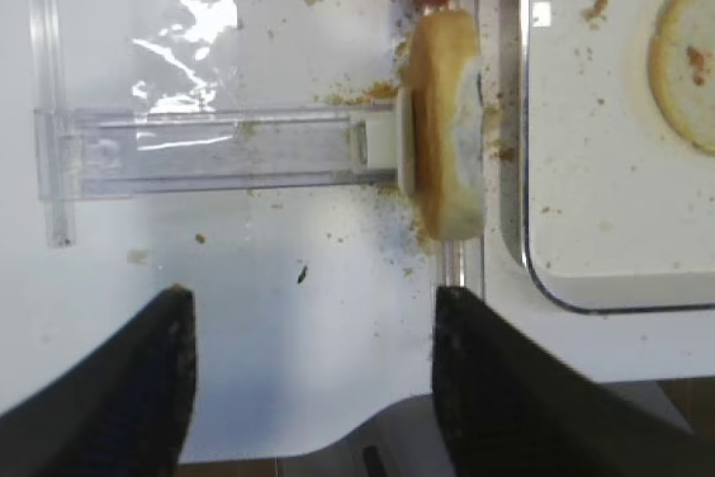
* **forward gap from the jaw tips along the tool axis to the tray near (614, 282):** 13.9 cm.
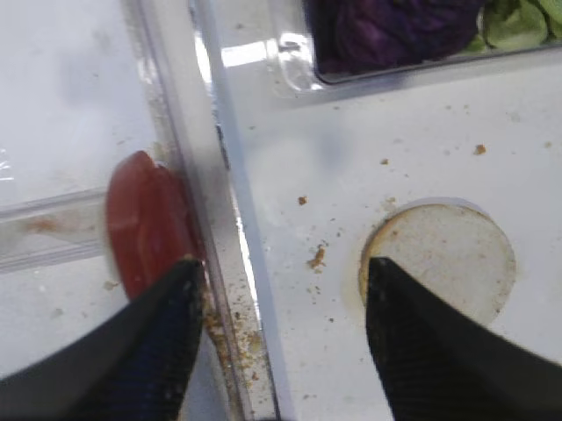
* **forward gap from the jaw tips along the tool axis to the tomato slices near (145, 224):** 5.4 cm.
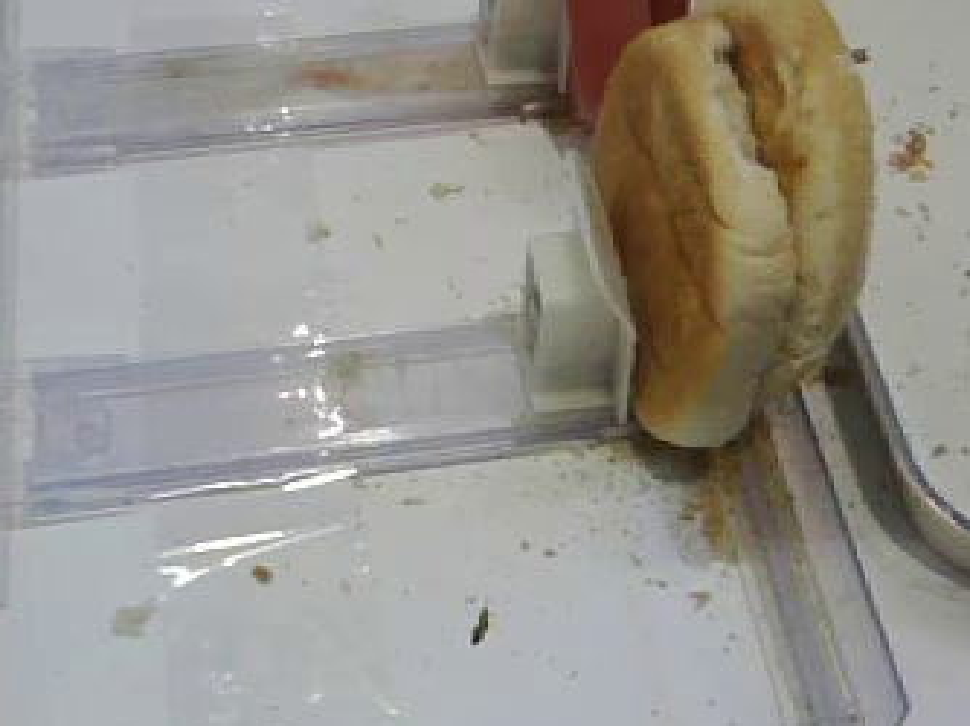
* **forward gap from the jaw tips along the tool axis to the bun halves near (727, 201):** 15.1 cm.
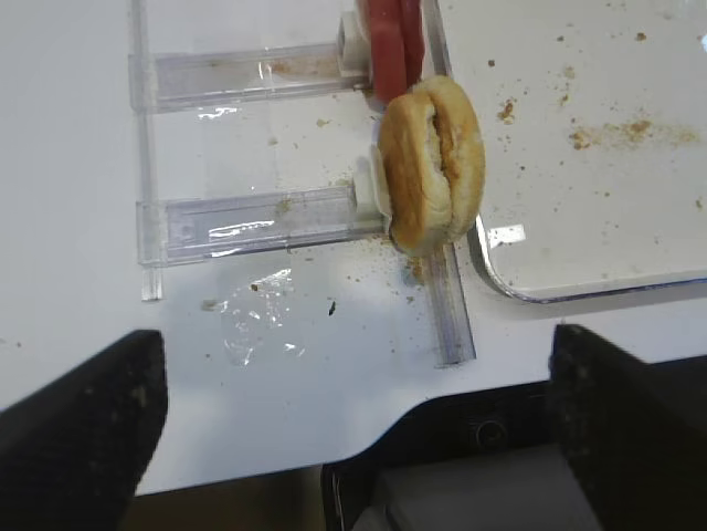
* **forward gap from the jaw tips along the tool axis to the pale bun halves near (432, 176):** 14.9 cm.
